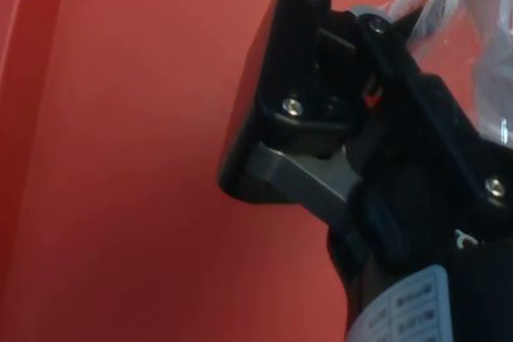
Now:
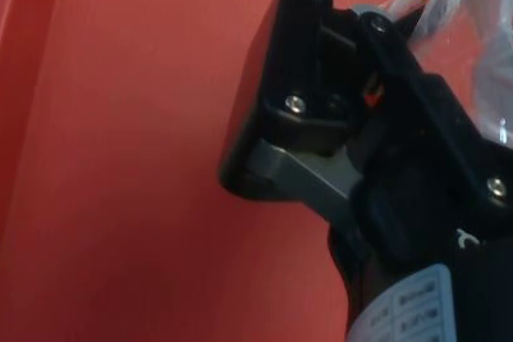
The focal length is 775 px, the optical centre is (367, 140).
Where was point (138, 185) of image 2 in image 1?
[149, 162]
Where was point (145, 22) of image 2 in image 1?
[150, 5]
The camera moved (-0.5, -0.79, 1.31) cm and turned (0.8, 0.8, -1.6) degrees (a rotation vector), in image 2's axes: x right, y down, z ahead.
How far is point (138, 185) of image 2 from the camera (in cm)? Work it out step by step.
Same point in image 1: (149, 162)
Lens distortion: small
Without the rotation = (149, 162) rotated by (-0.8, -0.8, 1.6) degrees = (136, 167)
Parallax in y = 167 - 185 = -18 px
Pixels from centre = 167 - 140 = 27 px
Depth = (focal length * move down - pixels from centre * move ahead) / parallax = (775 * (-0.79) - 27 * 1.31) / (-18) = (-612.25 - 35.37) / (-18) = -647.62 / (-18) = 36.0 cm
